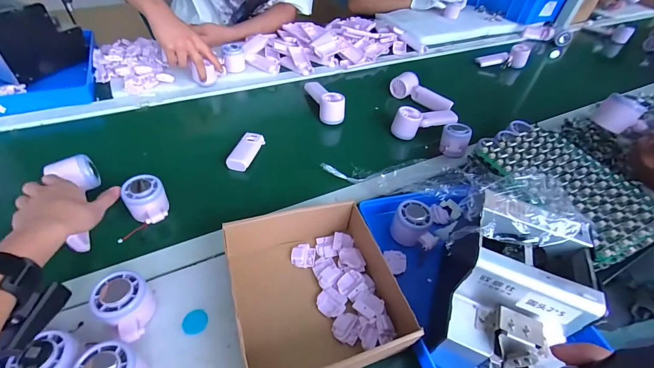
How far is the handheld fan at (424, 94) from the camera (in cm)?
81.0
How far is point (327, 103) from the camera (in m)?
0.734
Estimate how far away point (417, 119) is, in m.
0.691
